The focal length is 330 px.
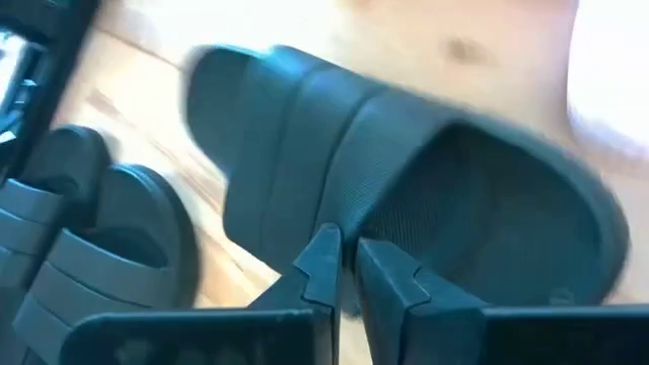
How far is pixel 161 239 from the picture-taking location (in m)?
0.241

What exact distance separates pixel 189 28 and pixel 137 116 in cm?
9.3

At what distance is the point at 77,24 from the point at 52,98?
0.084m

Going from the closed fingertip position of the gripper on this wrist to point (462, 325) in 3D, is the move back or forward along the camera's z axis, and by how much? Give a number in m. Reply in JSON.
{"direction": "back", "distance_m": 0.066}

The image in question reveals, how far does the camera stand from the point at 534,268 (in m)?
0.124

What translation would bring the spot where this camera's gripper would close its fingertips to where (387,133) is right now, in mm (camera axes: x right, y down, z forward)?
(11, -35, 1)

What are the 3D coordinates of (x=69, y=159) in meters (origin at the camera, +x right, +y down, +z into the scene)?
(-0.236, -0.022, 0.301)

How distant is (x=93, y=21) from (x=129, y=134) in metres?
0.150

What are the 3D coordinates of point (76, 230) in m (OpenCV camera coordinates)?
(-0.205, 0.039, 0.270)

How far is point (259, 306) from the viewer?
58mm

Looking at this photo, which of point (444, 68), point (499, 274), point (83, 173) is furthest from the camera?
point (83, 173)

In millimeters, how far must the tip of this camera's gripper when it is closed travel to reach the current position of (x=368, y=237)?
17

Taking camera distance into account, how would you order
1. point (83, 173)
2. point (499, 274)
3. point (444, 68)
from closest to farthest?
point (499, 274) < point (444, 68) < point (83, 173)

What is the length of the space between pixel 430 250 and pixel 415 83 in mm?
113

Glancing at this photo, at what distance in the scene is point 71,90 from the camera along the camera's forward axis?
0.354 m

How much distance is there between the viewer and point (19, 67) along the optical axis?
345 mm

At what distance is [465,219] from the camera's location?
13.3 centimetres

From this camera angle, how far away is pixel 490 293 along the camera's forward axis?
129mm

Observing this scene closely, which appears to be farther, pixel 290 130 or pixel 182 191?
pixel 182 191

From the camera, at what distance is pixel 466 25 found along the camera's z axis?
19.4 centimetres

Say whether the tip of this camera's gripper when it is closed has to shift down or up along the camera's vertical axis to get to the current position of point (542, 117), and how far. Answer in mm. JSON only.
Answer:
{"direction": "up", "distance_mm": 53}

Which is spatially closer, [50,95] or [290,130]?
[290,130]

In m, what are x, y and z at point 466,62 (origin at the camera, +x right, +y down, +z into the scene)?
(0.083, -0.071, 0.190)

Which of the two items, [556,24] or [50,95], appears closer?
[556,24]

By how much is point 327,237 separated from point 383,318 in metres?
0.026

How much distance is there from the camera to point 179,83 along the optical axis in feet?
0.929

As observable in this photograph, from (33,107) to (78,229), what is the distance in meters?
0.175
